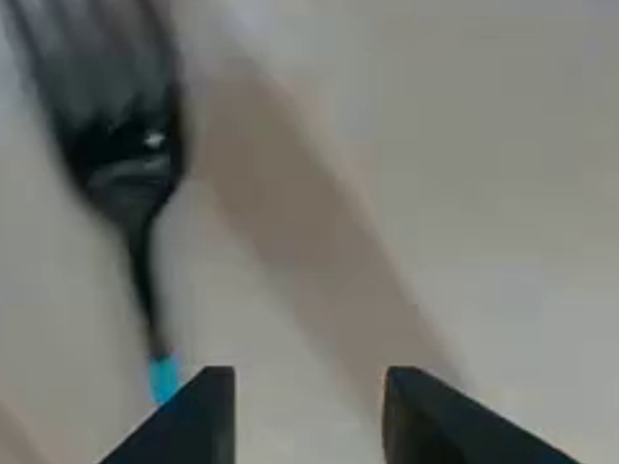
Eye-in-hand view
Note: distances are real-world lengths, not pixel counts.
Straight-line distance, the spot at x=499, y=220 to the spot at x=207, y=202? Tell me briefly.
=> 5 cm or so.
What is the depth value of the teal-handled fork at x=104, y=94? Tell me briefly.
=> Depth: 13 cm.
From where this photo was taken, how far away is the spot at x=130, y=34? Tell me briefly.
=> 13 cm, roughly.
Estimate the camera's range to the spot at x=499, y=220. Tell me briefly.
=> 14 cm from the camera.
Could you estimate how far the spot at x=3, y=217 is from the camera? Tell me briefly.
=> Looks like 14 cm.
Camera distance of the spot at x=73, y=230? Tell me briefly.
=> The spot at x=73, y=230 sits about 14 cm away.
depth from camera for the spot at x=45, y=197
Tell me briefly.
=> The depth is 14 cm.
